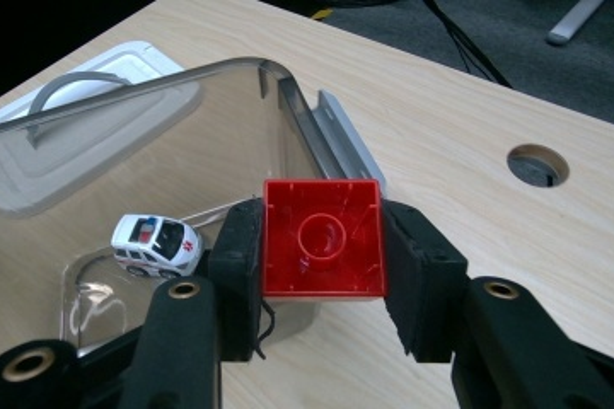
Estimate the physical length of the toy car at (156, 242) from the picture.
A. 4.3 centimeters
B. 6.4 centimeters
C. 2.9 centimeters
B
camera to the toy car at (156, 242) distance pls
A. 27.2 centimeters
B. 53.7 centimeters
A
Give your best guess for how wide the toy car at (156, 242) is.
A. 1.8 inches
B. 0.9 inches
A
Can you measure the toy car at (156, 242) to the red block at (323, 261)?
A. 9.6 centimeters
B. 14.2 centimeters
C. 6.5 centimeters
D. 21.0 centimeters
D
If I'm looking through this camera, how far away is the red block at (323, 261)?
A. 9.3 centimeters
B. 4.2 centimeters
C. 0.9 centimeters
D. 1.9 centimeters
A
